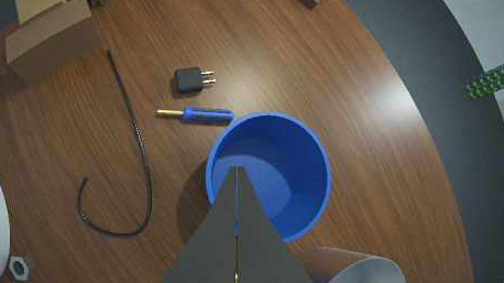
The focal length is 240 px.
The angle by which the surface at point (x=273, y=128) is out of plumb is 10 deg.
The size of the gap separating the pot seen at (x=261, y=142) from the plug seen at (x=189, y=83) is 71 mm.
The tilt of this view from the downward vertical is 22 deg.
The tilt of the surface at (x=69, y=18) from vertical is 89 deg.
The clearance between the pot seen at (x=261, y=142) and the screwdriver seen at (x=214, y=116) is 20 mm.
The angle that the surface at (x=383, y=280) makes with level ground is 88 deg.
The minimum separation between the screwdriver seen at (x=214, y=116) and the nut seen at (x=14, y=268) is 269 mm.
